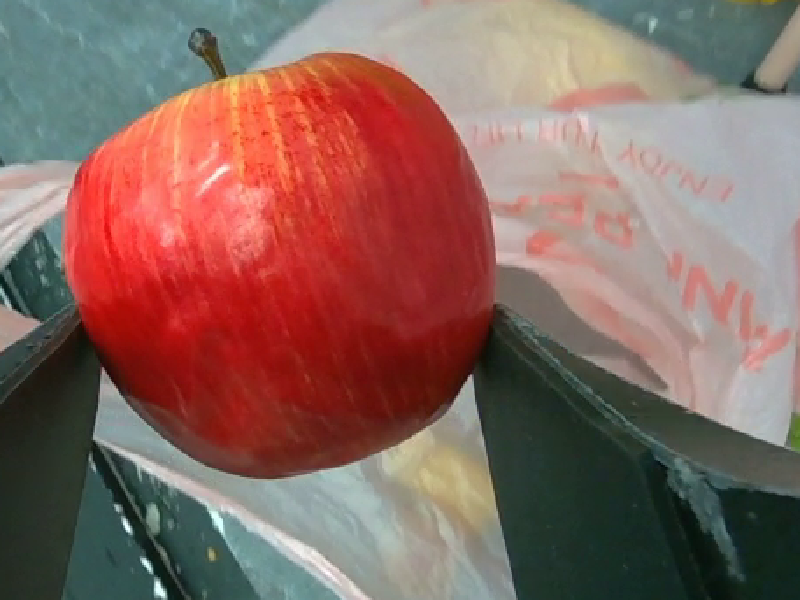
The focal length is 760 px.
Q1. Moving sideways, through which edge could the bag @ (772,251) leave the frame only after the longer trip: left or right?
A1. left

Q2. If the camera were level and pointing due north, would the bag @ (772,251) be toward the west or east?
A2. east

